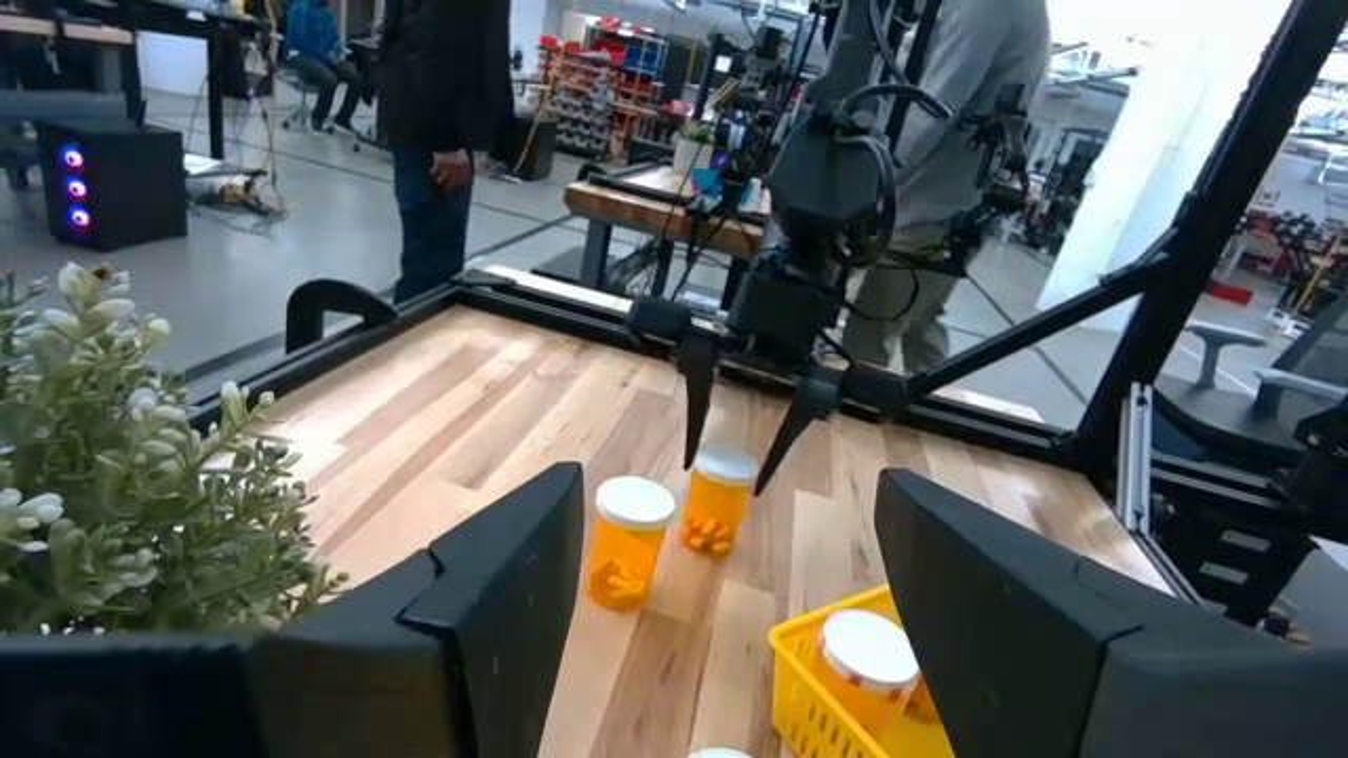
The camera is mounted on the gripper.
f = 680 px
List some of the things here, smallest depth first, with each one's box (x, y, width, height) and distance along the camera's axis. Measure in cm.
green potted plant: [0, 263, 343, 371]; 14.2 cm
orange pill bottle: [813, 611, 107, 126]; 30.1 cm
orange pill bottle: [586, 476, 90, 135]; 37.3 cm
wooden workbench: [276, 307, 889, 451]; 50.7 cm
wooden workbench: [564, 166, 207, 122]; 165.0 cm
black office chair: [1154, 297, 194, 179]; 170.4 cm
black computer tower: [38, 120, 149, 133]; 287.2 cm
black computer tower: [516, 118, 40, 63]; 478.2 cm
black office chair: [276, 61, 59, 74]; 498.7 cm

